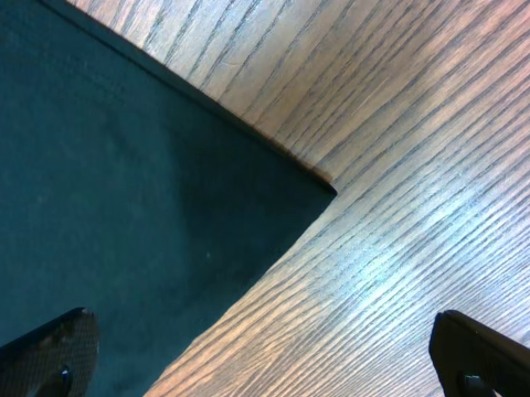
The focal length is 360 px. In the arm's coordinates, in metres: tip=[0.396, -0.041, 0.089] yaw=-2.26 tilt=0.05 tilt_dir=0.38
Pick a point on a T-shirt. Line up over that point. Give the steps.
T-shirt: at (59, 165)
Spot straight below the gripper: (272, 191)
Error right in the image ≈ -0.112 m
Error up in the image ≈ 0.010 m
Image right, in the arm's axes = (cos(yaw), sin(yaw)) = (cos(-2.26), sin(-2.26)) = (-0.636, -0.772)
Image up, in the arm's axes = (-sin(yaw), cos(yaw)) = (0.772, -0.636)
Move = error right × image right + error up × image up = -0.112 × (-0.636, -0.772) + 0.010 × (0.772, -0.636) = (0.079, 0.080) m
New position = tip + move = (0.396, -0.041) + (0.079, 0.080) = (0.475, 0.039) m
Length of the move = √(0.079² + 0.080²) = 0.112 m
Lined up before moving (within 0.02 m)? 0.112 ≥ 0.02, so no
